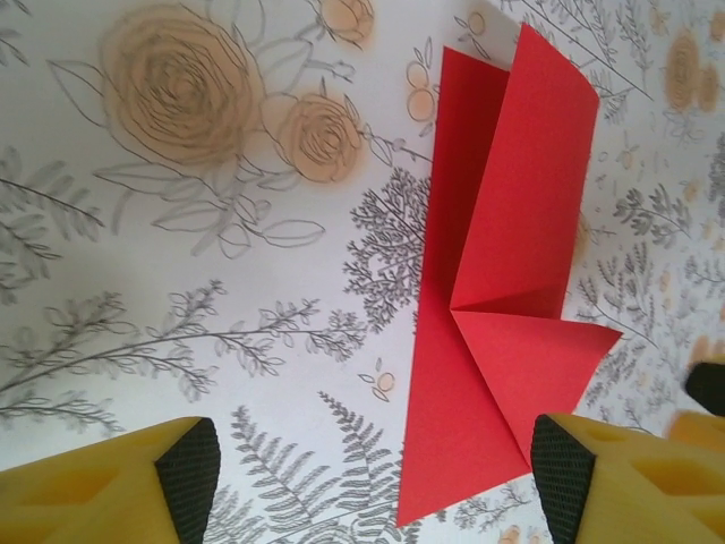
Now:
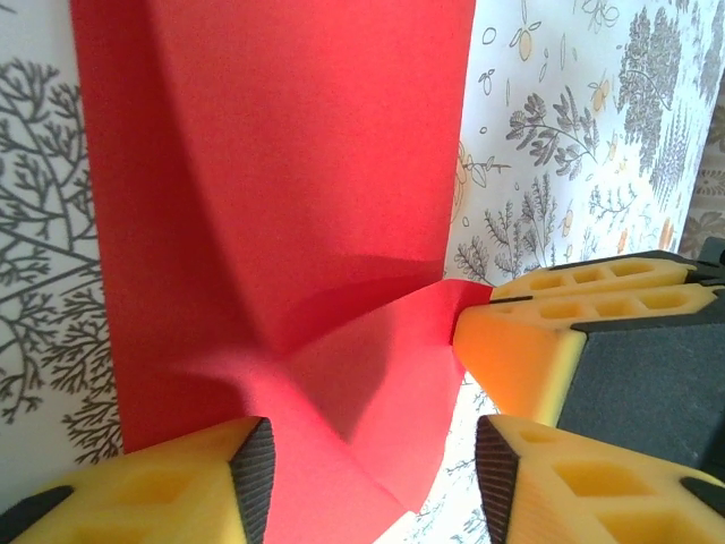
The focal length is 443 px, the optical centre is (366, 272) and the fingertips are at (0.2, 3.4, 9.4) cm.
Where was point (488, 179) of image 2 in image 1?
[600, 240]
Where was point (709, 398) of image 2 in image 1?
out of view
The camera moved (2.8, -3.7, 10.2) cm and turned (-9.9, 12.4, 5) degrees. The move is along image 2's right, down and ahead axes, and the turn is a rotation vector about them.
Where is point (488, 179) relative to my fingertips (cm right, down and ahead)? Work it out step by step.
Same point in image 1: (600, 240)
Lens distortion: small
Corrected for the turn = (600, 240) rotated by (9.9, -12.4, -5) degrees = (487, 152)
Parallax in y = 152 − 179 = -27 px
Pixels from centre = 152 − 272 = -120 px
Depth = (focal length × move down − pixels from centre × move ahead) / parallax = (443 × (-3.7) − (-120) × 10.2) / (-27) = (-1639.1 − (-1224)) / (-27) = -415.1 / (-27) = 15.4 cm
Right of the camera = (x − centre x) × depth / focal length = (488 − 366) × 15.4 / 443 = 4.2 cm
Down from the camera = (y − centre y) × depth / focal length = (179 − 272) × 15.4 / 443 = -3.2 cm
From the fingertips = (right, down, depth) − fingertips = (4.2, -3.2, 15.4) − (0.2, 3.4, 9.4) = (4.0, -6.6, 6.0) cm
Would closing now pinch that exact spot? no
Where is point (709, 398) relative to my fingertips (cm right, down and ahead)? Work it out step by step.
Same point in image 1: out of view, so can't triangulate
Depth by eye ≈ 9.8 cm
Right of the camera = (x − centre x) × depth / focal length = (709 − 366) × 9.8 / 443 = 7.6 cm
Down from the camera = (y − centre y) × depth / focal length = (398 − 272) × 9.8 / 443 = 2.8 cm
From the fingertips = (right, down, depth) − fingertips = (7.6, 2.8, 9.8) − (0.2, 3.4, 9.4) = (7.4, -0.6, 0.4) cm
Would closing now pinch that exact spot? no
